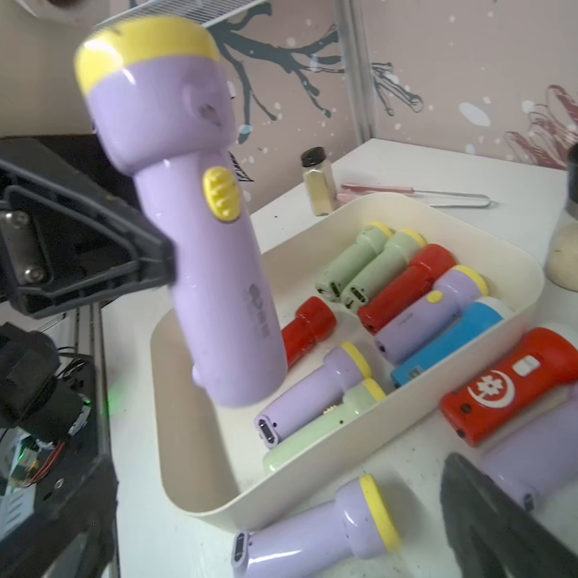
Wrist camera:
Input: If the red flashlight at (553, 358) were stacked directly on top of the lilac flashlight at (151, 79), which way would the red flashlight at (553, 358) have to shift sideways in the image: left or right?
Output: left
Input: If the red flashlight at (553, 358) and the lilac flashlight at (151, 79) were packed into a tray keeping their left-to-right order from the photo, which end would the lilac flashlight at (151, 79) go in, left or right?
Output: left
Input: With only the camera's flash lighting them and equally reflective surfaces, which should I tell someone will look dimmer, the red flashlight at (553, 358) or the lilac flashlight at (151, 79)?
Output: the red flashlight
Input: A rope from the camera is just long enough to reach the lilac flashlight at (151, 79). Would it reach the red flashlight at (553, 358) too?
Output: no
